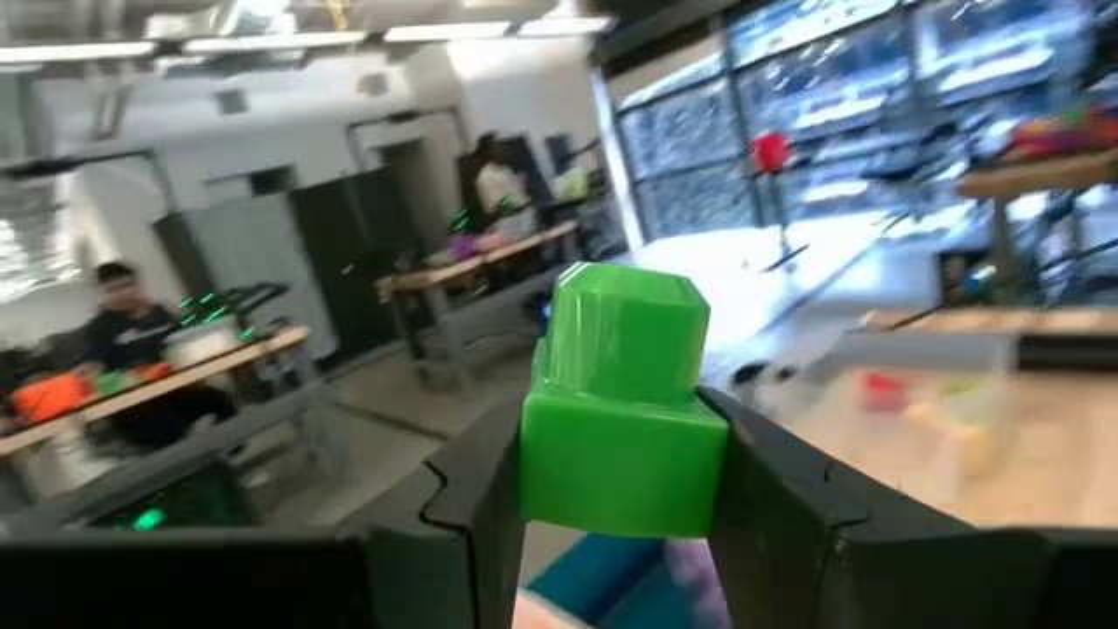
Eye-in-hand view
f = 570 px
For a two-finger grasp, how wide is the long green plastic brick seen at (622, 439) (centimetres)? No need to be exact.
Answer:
Probably around 3 centimetres.
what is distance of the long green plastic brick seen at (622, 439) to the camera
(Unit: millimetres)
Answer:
I'd say 85 millimetres.
